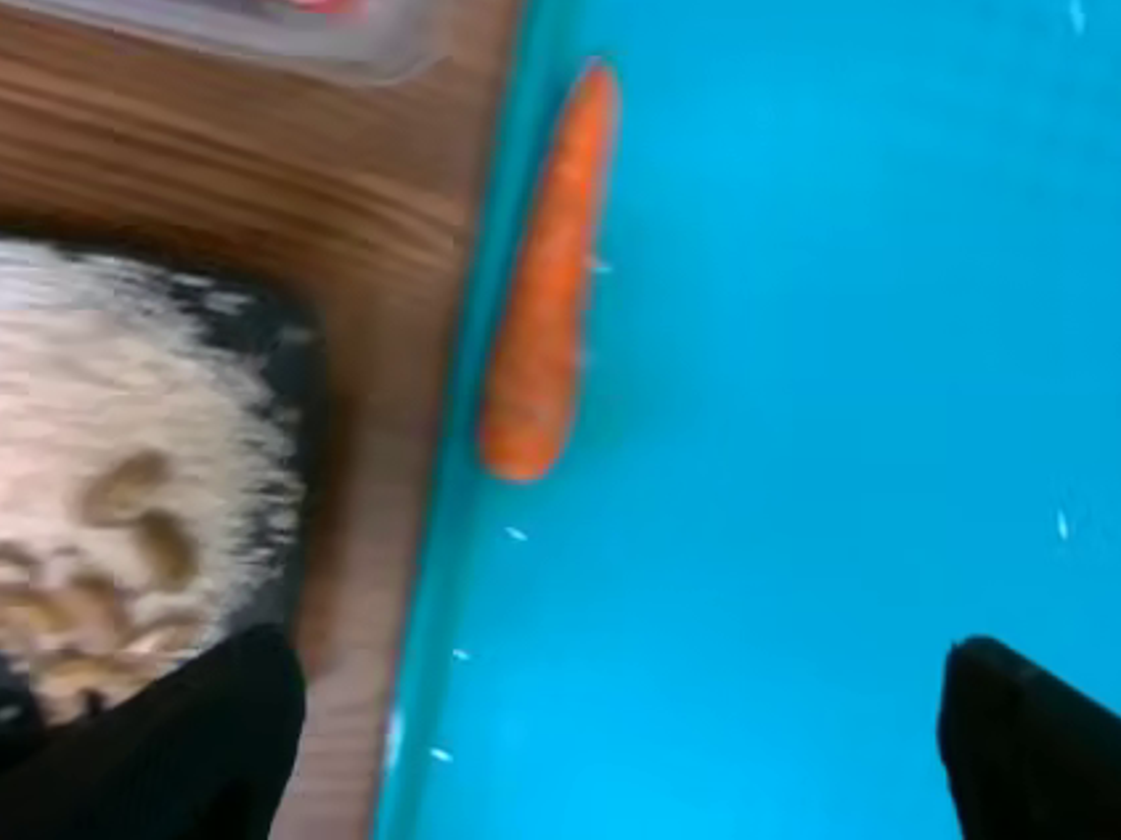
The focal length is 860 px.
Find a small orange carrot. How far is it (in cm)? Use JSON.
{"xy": [539, 284], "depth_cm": 26.0}
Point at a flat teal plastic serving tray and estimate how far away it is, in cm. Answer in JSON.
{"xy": [971, 284], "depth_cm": 29.6}
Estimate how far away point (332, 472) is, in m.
0.283
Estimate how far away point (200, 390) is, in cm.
26.7
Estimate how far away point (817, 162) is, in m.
0.281
